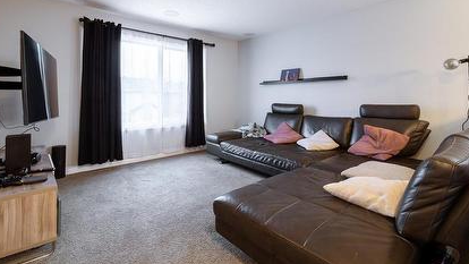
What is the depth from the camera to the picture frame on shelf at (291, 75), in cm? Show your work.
Opposite edges: (279, 76), (301, 74)
Actual span across the line of sight ≈ 40.3 cm
Span in the image = √((301 - 279)² + (76 - 74)²) = 22 px
Focal length ≈ 230 px
Distance = focal length × actual span / span in the image = 230 × 40.3 / 22 = 421.3 cm
